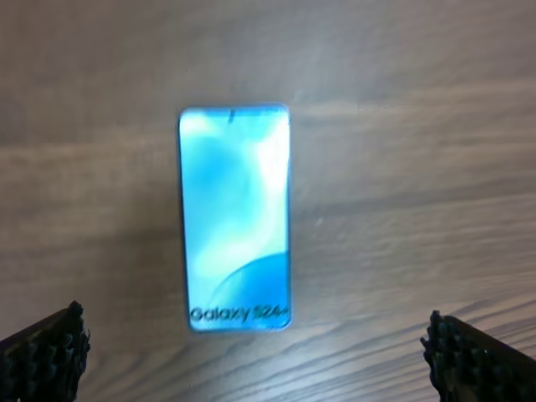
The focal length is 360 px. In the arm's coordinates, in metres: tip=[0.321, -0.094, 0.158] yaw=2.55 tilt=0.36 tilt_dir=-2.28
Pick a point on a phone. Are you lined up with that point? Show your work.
Phone: pixel (232, 141)
Going straight down, the gripper lands at: (248, 228)
Offset right in the picture: about -0.010 m
Offset up in the picture: about 0.060 m
Picture right, in the arm's axes = (cos(yaw), sin(yaw)) = (cos(2.55), sin(2.55)) = (-0.830, 0.558)
Picture up, in the arm's axes = (-sin(yaw), cos(yaw)) = (-0.558, -0.830)
Move = offset right * picture right + offset up * picture up = -0.010 * (-0.830, 0.558) + 0.060 * (-0.558, -0.830) = (-0.025, -0.055) m
Goal = tip + move = (0.321, -0.094) + (-0.025, -0.055) = (0.296, -0.149) m
Length of the move = sqrt((-0.025)^2 + (-0.055)^2) = 0.060 m
Lined up (within 0.02 m)? 0.060 >= 0.02, so no
